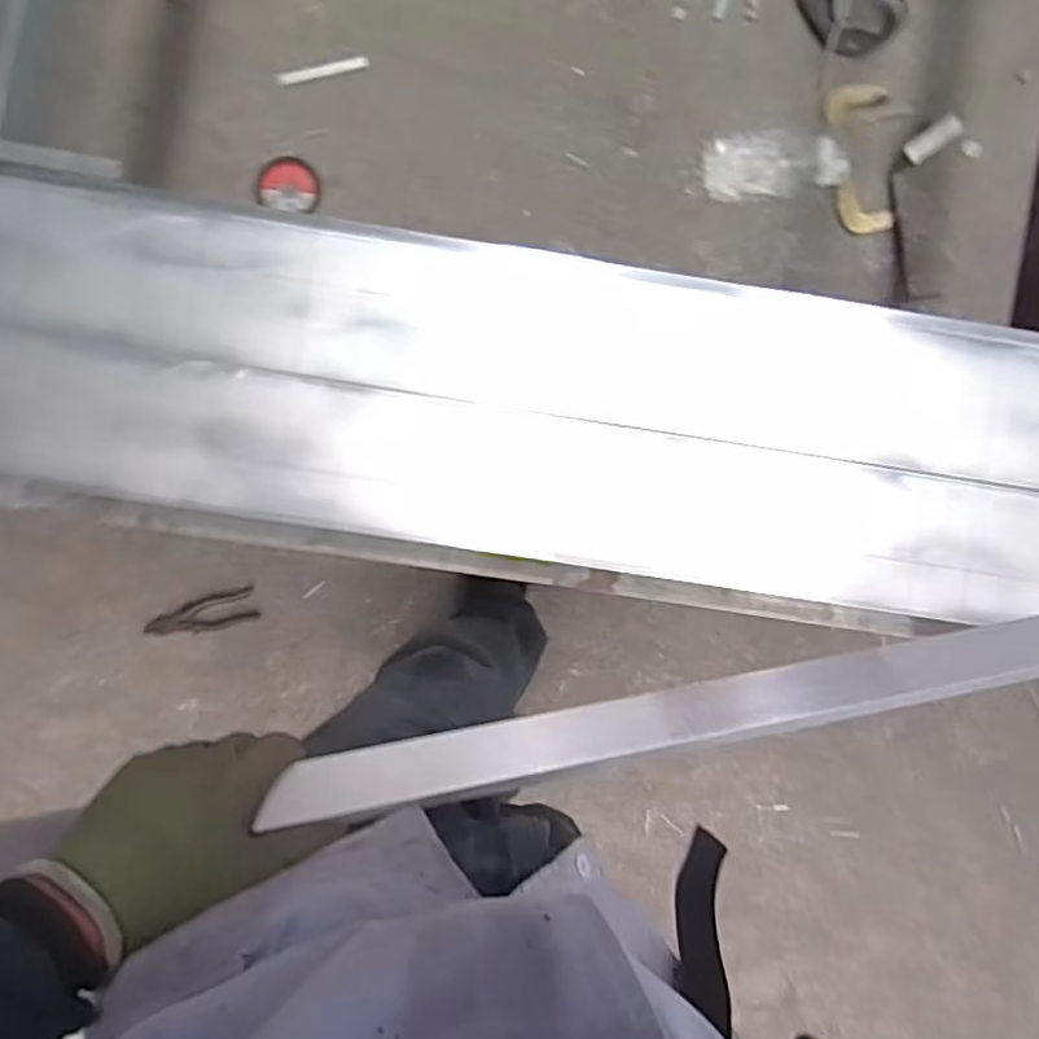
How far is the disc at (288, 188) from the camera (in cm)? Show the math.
Edge pixels: (254, 187), (322, 187)
Real size across the line of sight ≈ 11.2 cm
Size in pixels = 322 - 254 = 68 px
Focal length ≈ 740 px
Depth = focal length · real size / size in pixels = 740 · 11.2 / 68 = 121.9 cm
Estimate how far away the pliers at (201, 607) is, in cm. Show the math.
Edge pixels: (144, 626), (250, 597)
Real size across the line of sight ≈ 18.7 cm
Size in pixels = √((250 - 144)² + (626 - 597)²) = 110 px
Depth = focal length · real size / size in pixels = 740 · 18.7 / 110 = 125.8 cm
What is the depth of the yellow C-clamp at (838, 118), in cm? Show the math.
Edge pixels: (854, 84), (861, 236)
Real size across the line of sight ≈ 25.6 cm
Size in pixels = √((861 - 854)² + (236 - 84)²) = 152 px
Depth = focal length · real size / size in pixels = 740 · 25.6 / 152 = 124.6 cm
